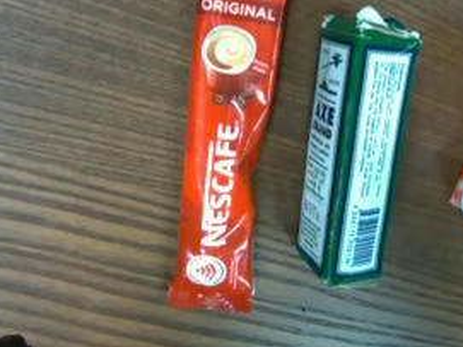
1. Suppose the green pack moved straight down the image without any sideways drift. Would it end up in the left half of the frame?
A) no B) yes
A
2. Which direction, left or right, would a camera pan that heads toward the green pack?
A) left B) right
B
